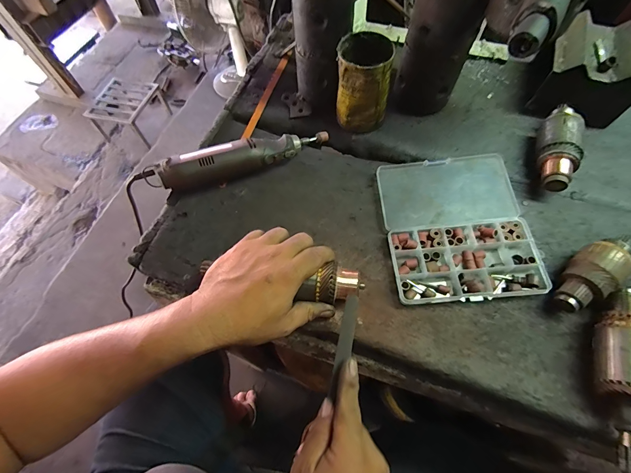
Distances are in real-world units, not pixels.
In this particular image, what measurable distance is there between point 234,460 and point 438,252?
0.465 metres

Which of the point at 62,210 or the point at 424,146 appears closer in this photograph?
the point at 424,146

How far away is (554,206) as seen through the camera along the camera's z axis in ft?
1.385

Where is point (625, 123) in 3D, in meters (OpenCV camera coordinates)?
(0.474, -0.174, 0.481)

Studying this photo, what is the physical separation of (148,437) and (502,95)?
78.3cm

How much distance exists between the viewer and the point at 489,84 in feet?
1.725

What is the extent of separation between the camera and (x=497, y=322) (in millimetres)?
369

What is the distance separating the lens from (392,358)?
1.186ft

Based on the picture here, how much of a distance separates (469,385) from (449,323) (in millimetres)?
67

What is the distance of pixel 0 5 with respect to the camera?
1590 millimetres

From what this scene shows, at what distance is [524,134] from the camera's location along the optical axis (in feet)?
1.572

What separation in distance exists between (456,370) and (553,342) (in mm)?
118

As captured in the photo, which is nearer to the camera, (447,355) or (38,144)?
(447,355)

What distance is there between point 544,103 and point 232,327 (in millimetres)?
542

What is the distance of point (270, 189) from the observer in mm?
457

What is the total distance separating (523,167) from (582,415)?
31.2 centimetres

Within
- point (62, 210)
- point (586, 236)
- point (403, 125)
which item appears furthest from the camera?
point (62, 210)

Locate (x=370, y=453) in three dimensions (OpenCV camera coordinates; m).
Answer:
(0.049, 0.192, 0.278)

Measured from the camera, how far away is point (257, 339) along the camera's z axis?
31.4 cm

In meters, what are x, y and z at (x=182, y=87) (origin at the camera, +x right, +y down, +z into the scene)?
(-0.993, -1.114, 2.350)

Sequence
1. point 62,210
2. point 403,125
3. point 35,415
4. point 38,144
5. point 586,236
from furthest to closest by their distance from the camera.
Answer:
1. point 38,144
2. point 62,210
3. point 403,125
4. point 586,236
5. point 35,415

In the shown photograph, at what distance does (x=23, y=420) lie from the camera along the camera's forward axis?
0.899 feet

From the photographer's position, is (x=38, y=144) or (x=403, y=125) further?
(x=38, y=144)
